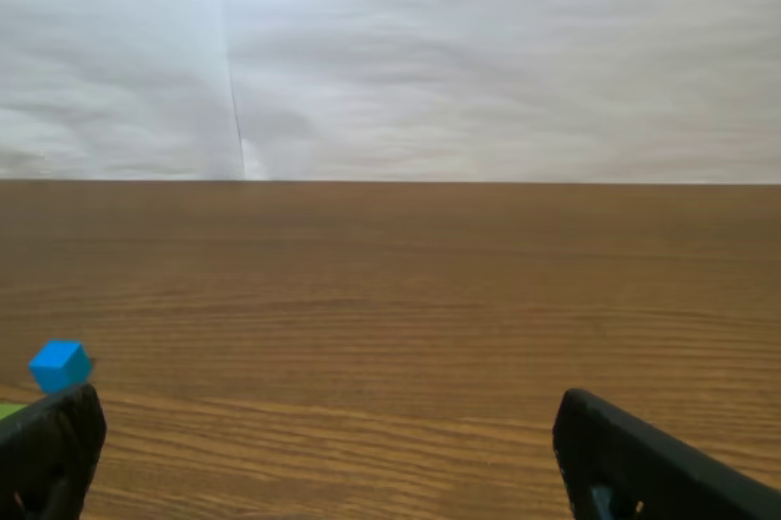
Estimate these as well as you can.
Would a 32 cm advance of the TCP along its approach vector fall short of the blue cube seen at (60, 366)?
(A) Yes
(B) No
(B) No

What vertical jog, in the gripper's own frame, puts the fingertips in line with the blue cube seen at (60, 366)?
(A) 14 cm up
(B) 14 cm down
(B) 14 cm down

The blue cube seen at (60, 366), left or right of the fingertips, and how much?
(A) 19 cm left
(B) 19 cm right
(A) 19 cm left

